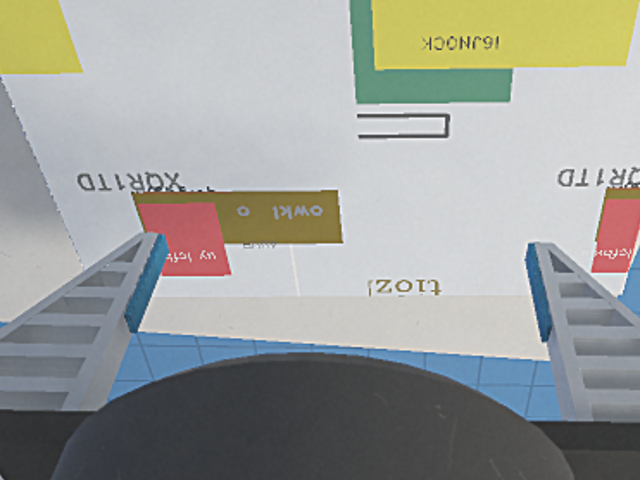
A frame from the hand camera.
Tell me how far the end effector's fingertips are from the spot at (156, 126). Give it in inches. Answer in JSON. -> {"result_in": 3.3}
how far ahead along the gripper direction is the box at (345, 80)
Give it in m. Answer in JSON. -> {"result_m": 0.054}
